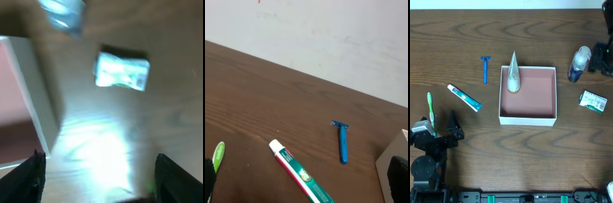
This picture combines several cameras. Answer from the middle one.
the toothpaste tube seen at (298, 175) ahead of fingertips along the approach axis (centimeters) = 12.0
